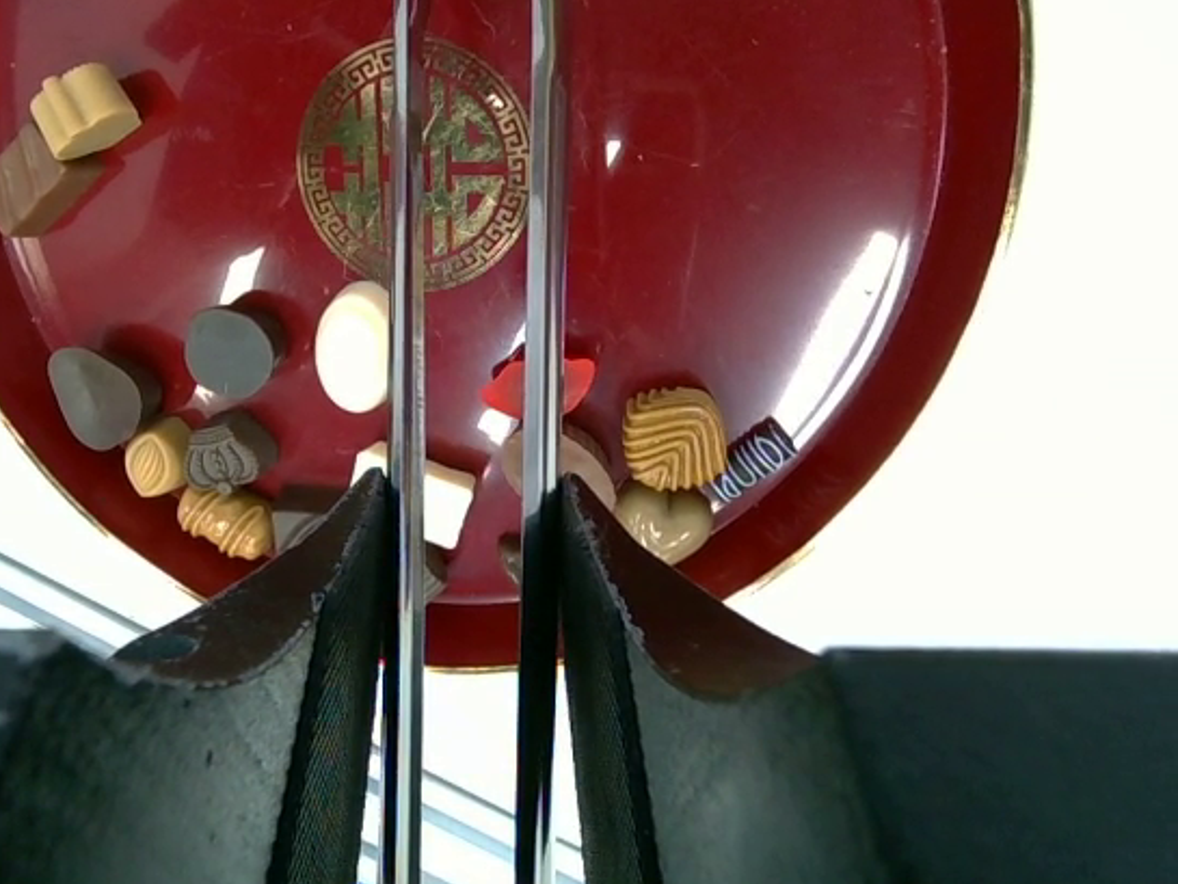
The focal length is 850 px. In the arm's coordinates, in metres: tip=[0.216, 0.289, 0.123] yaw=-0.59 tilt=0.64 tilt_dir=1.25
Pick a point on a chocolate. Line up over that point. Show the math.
Chocolate: pixel (27, 189)
Going straight down, the gripper lands at: (551, 362)
Offset right in the picture ≈ -0.153 m
Offset up in the picture ≈ 0.049 m
Picture right, in the arm's axes = (cos(yaw), sin(yaw)) = (cos(-0.59), sin(-0.59)) = (0.831, -0.556)
Picture up, in the arm's axes = (-sin(yaw), cos(yaw)) = (0.556, 0.831)
Move = offset right × picture right + offset up × picture up = -0.153 × (0.831, -0.556) + 0.049 × (0.556, 0.831) = (-0.100, 0.126) m
Target = tip + move = (0.216, 0.289) + (-0.100, 0.126) = (0.116, 0.415) m
Distance to move = √((-0.100)² + 0.126²) = 0.161 m
Lined up to begin with (within 0.02 m)? 0.161 ≥ 0.02, so no
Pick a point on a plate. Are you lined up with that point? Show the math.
Plate: pixel (800, 70)
Going straight down, the gripper lands at: (551, 362)
Offset right in the picture ≈ 0.062 m
Offset up in the picture ≈ 0.081 m
Picture right, in the arm's axes = (cos(yaw), sin(yaw)) = (cos(-0.59), sin(-0.59)) = (0.831, -0.556)
Picture up, in the arm's axes = (-sin(yaw), cos(yaw)) = (0.556, 0.831)
Move = offset right × picture right + offset up × picture up = 0.062 × (0.831, -0.556) + 0.081 × (0.556, 0.831) = (0.097, 0.033) m
Target = tip + move = (0.216, 0.289) + (0.097, 0.033) = (0.313, 0.322) m
Distance to move = √(0.097² + 0.033²) = 0.102 m
Lined up (within 0.02 m)? 0.102 ≥ 0.02, so no
